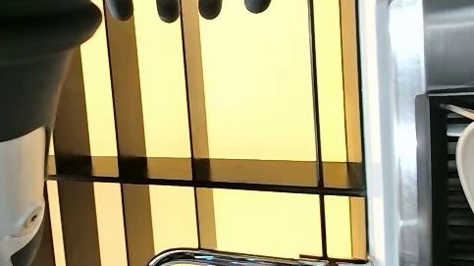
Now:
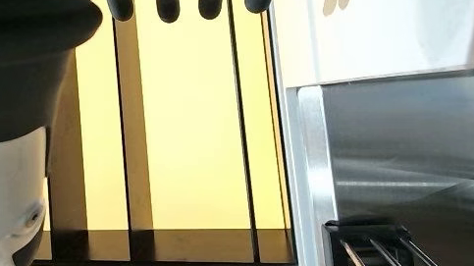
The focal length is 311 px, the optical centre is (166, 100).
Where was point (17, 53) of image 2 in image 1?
on the gripper
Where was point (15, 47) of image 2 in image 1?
on the gripper
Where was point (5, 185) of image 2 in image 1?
on the gripper
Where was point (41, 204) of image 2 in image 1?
on the gripper
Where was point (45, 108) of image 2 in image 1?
on the gripper
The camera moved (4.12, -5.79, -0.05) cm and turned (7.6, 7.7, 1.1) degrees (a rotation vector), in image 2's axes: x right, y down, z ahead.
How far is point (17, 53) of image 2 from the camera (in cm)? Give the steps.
In image 1: it moves with the camera, so can't triangulate
Depth ≈ 5.4 cm
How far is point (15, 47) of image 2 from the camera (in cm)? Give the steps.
In image 1: it moves with the camera, so can't triangulate
Depth ≈ 5.3 cm
